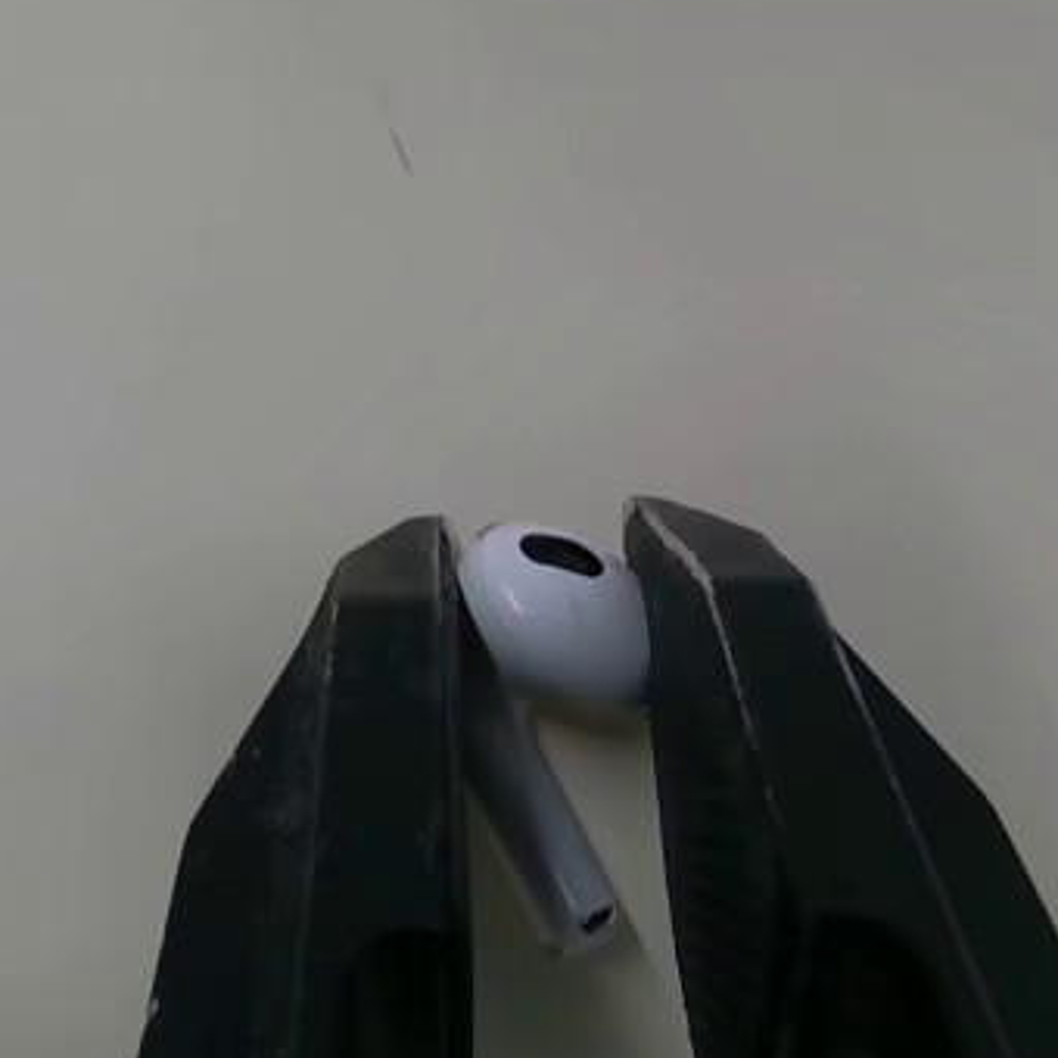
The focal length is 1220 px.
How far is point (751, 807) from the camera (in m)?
0.066
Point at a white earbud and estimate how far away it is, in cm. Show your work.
Location: (552, 605)
Edges: (550, 529), (559, 949)
Apparent size = √((559 - 550)² + (949 - 529)²) = 420 px
Real size ≈ 3.0 cm
Distance = focal length · real size / apparent size = 1220 · 3.0 / 420 = 8.7 cm
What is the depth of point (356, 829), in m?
0.063
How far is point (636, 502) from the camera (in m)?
0.097
